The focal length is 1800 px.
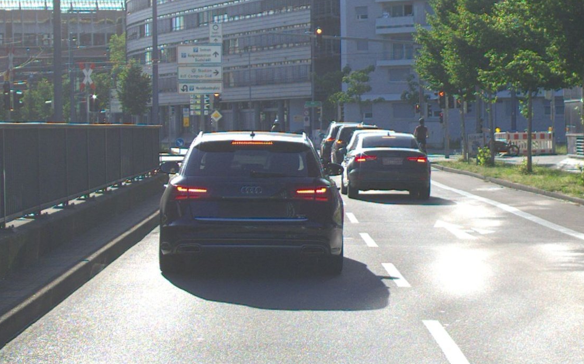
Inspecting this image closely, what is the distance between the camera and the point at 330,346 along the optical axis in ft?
37.7

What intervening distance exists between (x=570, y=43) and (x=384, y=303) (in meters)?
27.7

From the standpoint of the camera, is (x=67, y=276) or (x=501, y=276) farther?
(x=501, y=276)

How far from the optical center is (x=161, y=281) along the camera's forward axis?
15.7 m

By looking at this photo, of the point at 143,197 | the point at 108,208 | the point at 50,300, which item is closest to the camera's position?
the point at 50,300

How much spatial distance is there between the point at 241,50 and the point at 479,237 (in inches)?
2246

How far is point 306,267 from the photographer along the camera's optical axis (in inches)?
682

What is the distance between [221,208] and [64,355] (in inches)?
240

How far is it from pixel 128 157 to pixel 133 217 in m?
5.75

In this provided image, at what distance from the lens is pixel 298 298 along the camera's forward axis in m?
14.4

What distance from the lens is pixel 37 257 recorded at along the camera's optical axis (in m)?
16.3

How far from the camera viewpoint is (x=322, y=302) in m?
14.1

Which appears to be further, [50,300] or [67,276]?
[67,276]

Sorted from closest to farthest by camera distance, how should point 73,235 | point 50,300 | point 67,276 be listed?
point 50,300, point 67,276, point 73,235

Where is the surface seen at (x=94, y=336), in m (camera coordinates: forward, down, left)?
(11.89, 1.01, 1.30)

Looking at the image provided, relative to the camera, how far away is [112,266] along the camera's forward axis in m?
17.2

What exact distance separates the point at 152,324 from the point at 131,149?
16.0m

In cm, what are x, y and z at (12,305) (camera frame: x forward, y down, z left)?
(1233, 84, 191)

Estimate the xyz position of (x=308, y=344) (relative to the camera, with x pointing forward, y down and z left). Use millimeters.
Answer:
(11516, 1034, -103)

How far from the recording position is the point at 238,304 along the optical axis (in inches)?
544

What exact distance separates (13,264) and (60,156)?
460cm

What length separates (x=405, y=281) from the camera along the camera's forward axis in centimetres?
1594

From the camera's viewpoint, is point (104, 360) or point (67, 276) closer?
point (104, 360)
